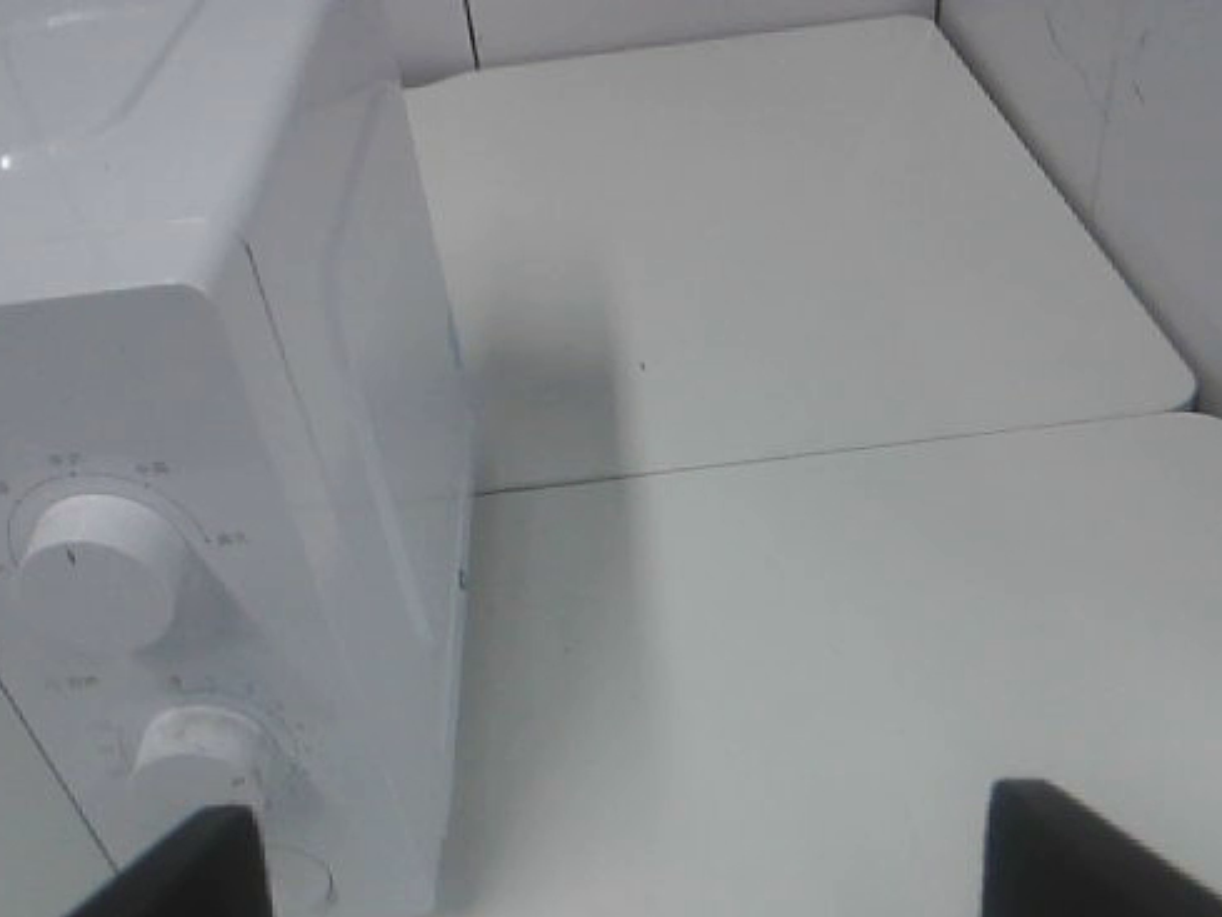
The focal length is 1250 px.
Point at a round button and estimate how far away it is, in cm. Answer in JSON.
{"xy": [101, 568], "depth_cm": 28.4}
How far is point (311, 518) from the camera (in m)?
0.309
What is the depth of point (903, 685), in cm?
47.9
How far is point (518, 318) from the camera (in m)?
0.703
